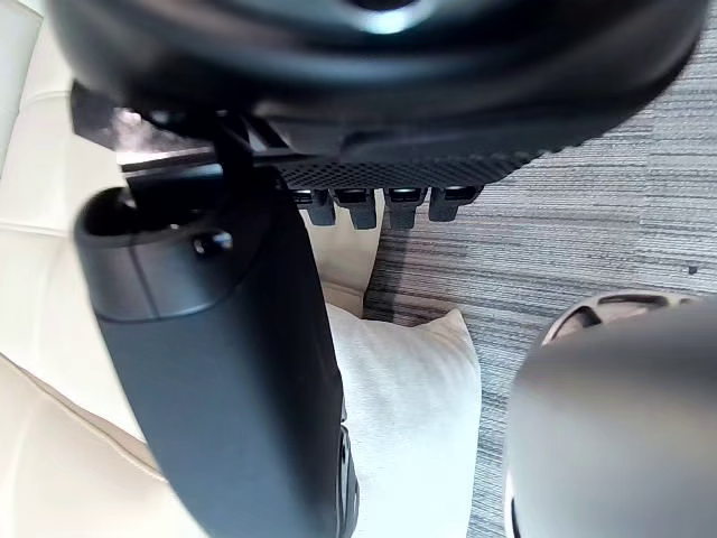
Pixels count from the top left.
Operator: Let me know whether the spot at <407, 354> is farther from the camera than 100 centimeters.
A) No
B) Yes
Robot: A)
